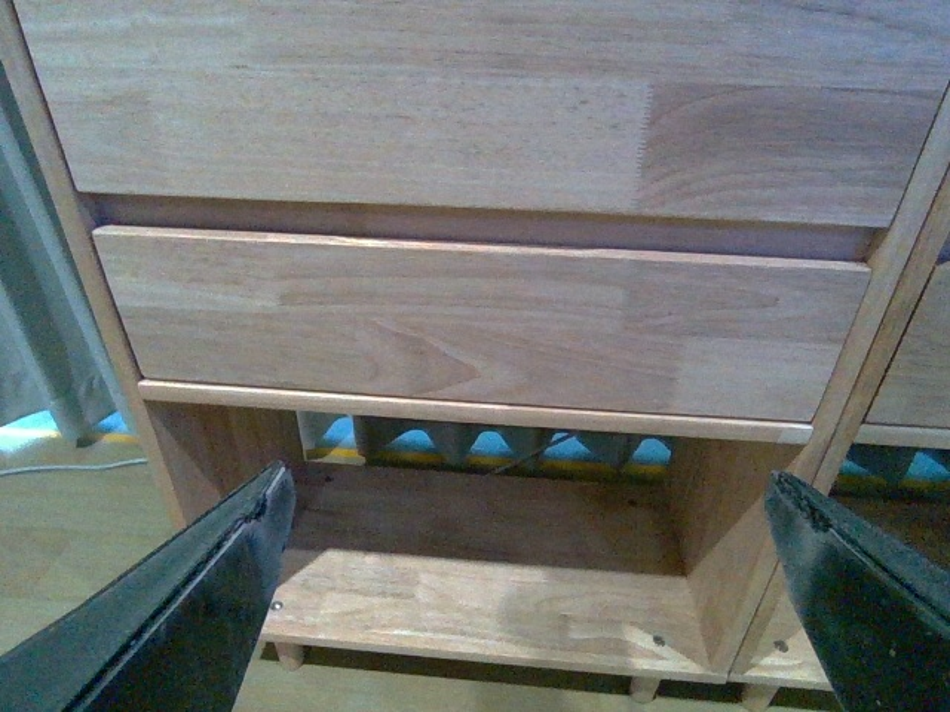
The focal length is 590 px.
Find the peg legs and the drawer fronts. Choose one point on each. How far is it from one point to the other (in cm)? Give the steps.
Peg legs: pixel (290, 653), depth ≈ 73.8 cm
Drawer fronts: pixel (475, 318), depth ≈ 43.0 cm
Gap across the image ≈ 45.9 cm
Depth gap = 73.8 - 43.0 = 30.8 cm
Distance = sqrt(gap across the image^2 + depth gap^2) = sqrt(45.9^2 + 30.8^2) = 55.3 cm
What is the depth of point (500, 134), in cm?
35.9
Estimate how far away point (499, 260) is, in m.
0.404
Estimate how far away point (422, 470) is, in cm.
91.9
